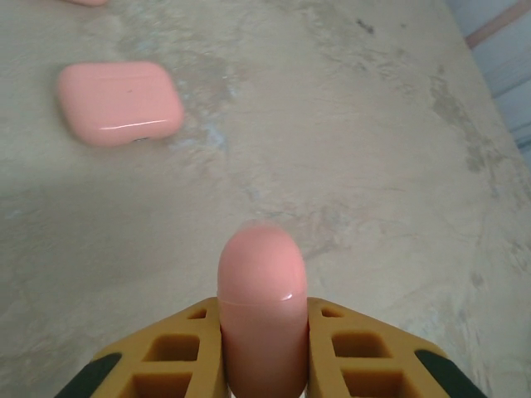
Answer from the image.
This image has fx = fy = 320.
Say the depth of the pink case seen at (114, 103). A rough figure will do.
16 centimetres
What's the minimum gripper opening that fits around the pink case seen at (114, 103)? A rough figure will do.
6 centimetres
